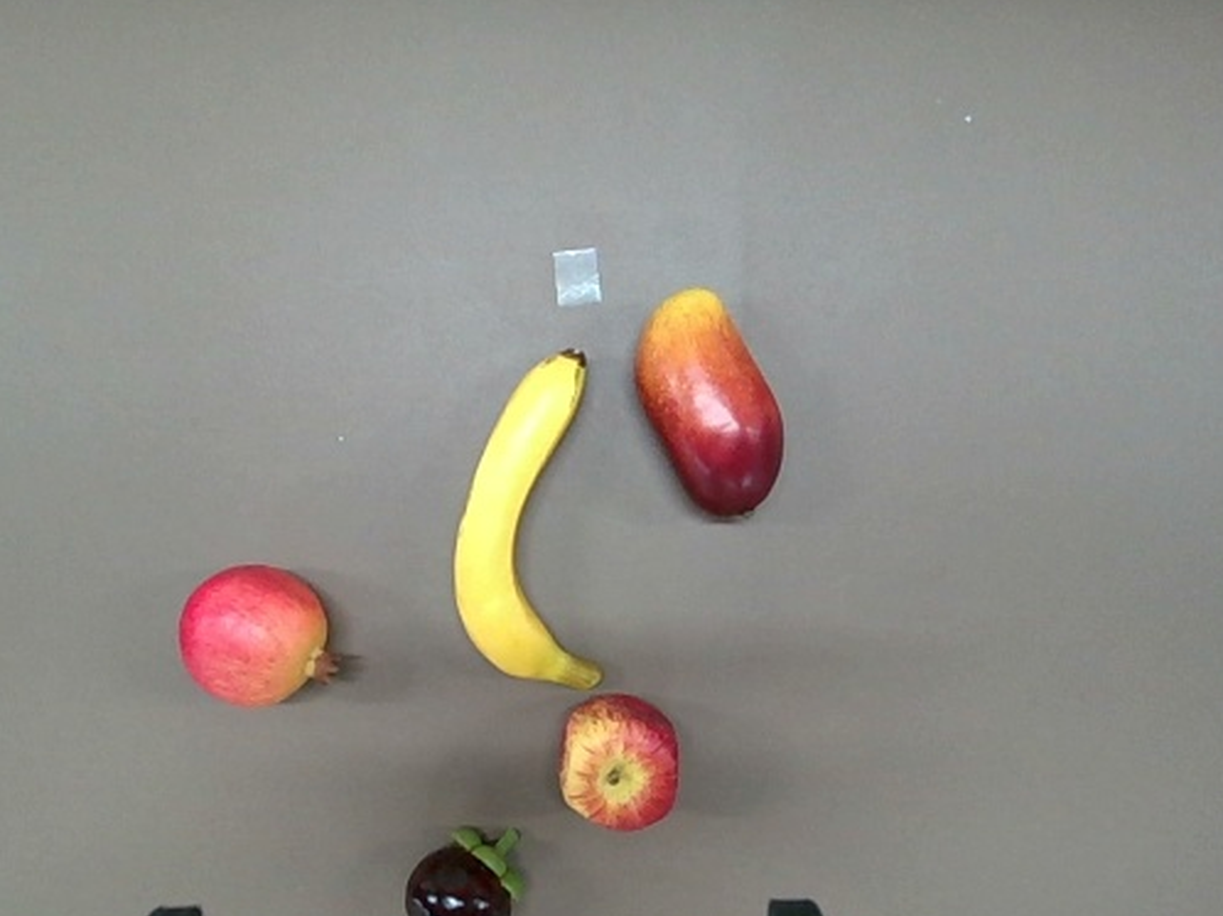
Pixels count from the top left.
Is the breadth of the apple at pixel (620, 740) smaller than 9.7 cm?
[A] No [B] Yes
[B]
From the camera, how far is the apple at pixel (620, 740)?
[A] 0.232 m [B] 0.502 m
[B]
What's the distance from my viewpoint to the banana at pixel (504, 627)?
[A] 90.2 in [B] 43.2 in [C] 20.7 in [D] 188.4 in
[C]
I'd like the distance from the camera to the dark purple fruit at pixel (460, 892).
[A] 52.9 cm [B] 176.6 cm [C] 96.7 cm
[A]
